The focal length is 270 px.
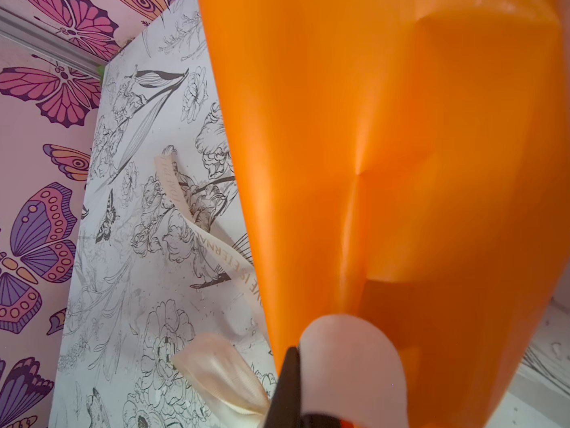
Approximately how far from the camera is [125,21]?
1.662 feet

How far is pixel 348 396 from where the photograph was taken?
69 mm

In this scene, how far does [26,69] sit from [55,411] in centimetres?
58.6

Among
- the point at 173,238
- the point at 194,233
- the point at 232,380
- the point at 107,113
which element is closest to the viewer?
the point at 232,380

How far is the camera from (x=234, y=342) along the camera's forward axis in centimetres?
23.7

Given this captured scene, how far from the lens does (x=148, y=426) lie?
11.93 inches

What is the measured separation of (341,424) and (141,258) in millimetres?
360

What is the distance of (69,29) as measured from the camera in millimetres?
540

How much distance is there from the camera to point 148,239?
1.181 feet

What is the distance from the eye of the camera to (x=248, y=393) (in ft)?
0.48

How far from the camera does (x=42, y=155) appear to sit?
0.56m

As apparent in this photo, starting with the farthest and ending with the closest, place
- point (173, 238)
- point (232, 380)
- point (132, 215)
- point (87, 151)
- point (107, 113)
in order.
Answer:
1. point (87, 151)
2. point (107, 113)
3. point (132, 215)
4. point (173, 238)
5. point (232, 380)

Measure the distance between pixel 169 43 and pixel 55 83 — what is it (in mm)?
356

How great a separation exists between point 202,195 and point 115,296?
223 mm

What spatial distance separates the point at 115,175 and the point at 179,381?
13.05 inches

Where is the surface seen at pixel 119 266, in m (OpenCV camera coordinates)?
(-0.235, 0.069, 0.406)

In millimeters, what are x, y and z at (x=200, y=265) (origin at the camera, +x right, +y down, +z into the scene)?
(-84, 48, 281)

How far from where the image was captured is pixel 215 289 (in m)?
0.26

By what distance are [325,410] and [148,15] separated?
0.61m

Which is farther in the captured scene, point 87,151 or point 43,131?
point 87,151

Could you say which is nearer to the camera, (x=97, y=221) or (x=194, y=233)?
(x=194, y=233)

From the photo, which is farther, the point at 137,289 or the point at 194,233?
the point at 137,289

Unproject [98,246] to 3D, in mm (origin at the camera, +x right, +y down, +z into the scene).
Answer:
(-306, 49, 470)
